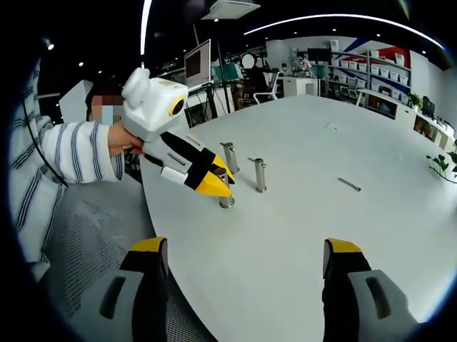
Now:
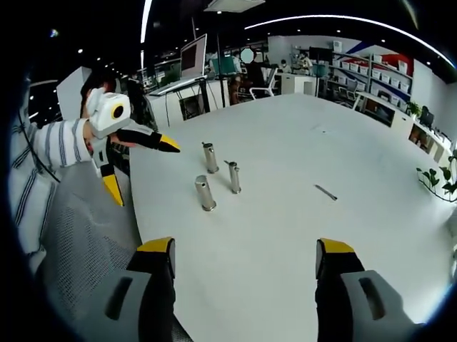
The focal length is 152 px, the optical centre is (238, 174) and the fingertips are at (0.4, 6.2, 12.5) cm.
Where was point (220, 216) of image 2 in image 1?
[242, 213]
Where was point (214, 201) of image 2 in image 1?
[233, 198]
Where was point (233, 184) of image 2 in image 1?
[259, 183]
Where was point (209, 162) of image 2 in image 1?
[229, 161]
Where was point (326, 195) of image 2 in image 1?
[350, 186]
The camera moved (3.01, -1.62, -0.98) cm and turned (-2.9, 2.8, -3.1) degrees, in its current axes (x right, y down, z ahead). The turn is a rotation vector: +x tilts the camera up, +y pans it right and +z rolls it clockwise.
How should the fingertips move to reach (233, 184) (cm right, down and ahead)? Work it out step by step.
In image 1: (259, 183)
Lens distortion: small
Without the rotation = (259, 183) rotated by (2.9, -2.8, 3.1) degrees = (251, 176)
Parallax in x = 251 − 233 = 18 px
Pixels from centre = 251 − 238 = 13 px
Depth = (focal length × move right − pixels from centre × move ahead) / parallax = (152 × 3.01 − 13 × (-0.98)) / 18 = (457.52 − (-12.74)) / 18 = 470.26 / 18 = 26.1 cm
Right of the camera ≈ -0.7 cm
Down from the camera ≈ 1.7 cm
From the fingertips = (right, down, depth) − fingertips = (-0.7, 1.7, 26.1) − (0.4, 6.2, 12.5) = (-1.1, -4.5, 13.6) cm
Between the fingers? no
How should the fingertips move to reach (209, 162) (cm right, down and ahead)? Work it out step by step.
In image 1: (229, 161)
Lens distortion: too large to triangulate
Estimated depth ≈ 31.2 cm
Right of the camera ≈ -6.0 cm
Down from the camera ≈ -2.7 cm
From the fingertips = (right, down, depth) − fingertips = (-6.0, -2.7, 31.2) − (0.4, 6.2, 12.5) = (-6.4, -8.9, 18.7) cm
Between the fingers? no
